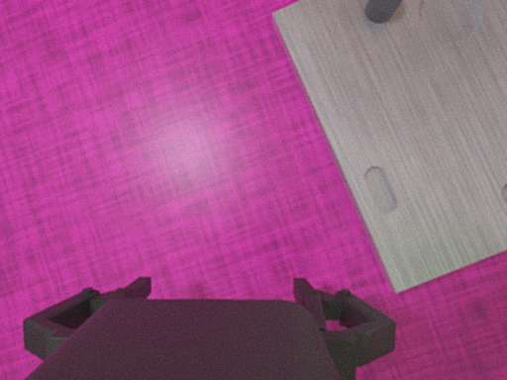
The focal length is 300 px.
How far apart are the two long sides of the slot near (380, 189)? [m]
0.013
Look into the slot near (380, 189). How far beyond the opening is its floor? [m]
0.006
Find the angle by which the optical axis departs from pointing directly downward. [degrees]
5
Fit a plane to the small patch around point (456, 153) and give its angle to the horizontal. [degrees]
0
